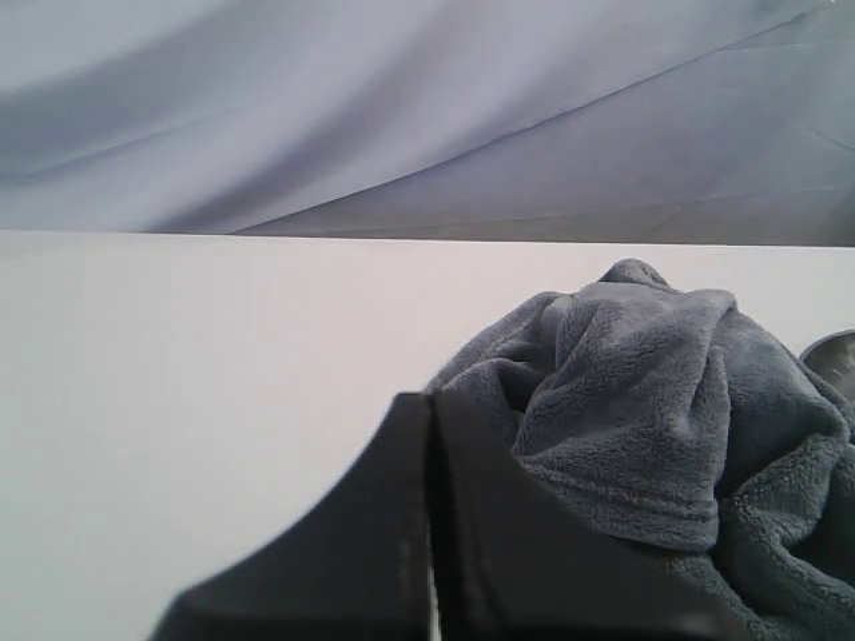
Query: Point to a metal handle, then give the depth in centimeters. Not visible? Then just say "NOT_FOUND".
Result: NOT_FOUND
